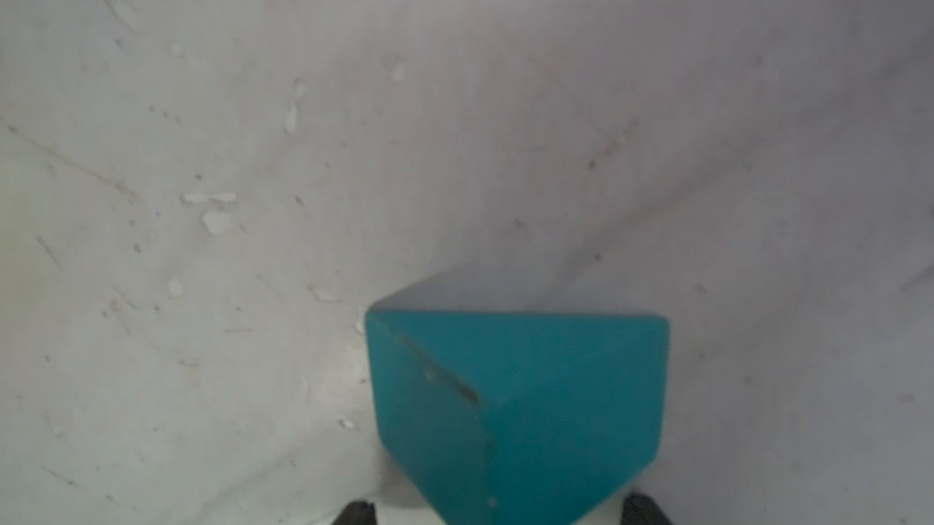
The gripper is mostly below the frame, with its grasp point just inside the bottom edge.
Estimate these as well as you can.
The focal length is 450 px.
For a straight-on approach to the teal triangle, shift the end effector 0.3 centimeters right and 4.2 centimeters up.
